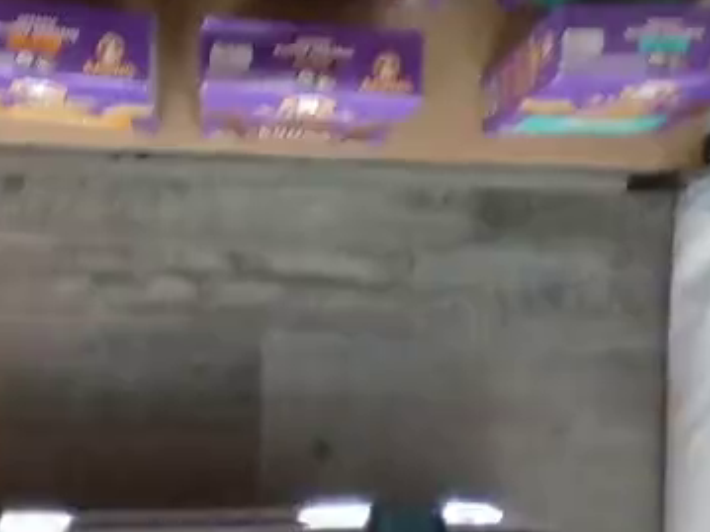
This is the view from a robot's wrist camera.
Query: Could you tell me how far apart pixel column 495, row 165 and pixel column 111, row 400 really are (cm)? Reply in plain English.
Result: From pixel column 495, row 165 to pixel column 111, row 400 it is 36.9 centimetres.
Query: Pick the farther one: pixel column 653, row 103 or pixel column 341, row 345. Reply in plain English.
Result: Of pixel column 653, row 103 and pixel column 341, row 345, the one with the larger depth is pixel column 341, row 345.
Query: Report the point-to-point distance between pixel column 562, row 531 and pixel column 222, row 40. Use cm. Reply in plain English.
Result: As the crow flies, pixel column 562, row 531 to pixel column 222, row 40 is 53.6 centimetres.
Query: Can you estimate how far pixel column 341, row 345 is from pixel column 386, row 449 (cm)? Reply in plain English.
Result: Pixel column 341, row 345 lies at a distance from pixel column 386, row 449 of about 9.5 centimetres.
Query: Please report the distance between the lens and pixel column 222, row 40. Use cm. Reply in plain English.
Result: In camera coordinates, pixel column 222, row 40 has a depth of 72.6 centimetres.
